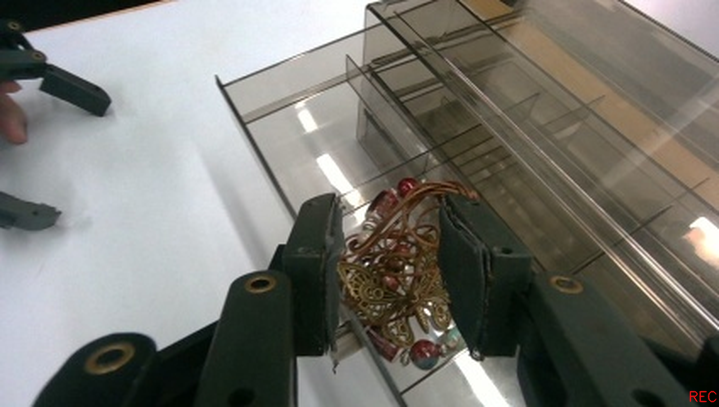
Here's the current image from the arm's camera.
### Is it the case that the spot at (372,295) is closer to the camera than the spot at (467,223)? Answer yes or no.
No.

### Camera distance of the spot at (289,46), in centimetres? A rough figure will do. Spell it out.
Thirty-three centimetres.

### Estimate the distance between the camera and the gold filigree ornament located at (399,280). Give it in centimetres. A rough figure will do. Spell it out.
Fourteen centimetres.

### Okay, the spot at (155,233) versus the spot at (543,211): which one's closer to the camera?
The spot at (543,211).

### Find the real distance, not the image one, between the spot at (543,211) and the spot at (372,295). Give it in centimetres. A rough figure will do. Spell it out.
Seven centimetres.

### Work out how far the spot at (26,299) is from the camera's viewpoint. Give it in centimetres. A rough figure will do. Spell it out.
Twenty-one centimetres.

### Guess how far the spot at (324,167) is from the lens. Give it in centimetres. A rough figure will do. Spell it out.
Twenty-six centimetres.

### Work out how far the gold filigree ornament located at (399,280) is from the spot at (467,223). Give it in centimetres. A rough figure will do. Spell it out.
Six centimetres.

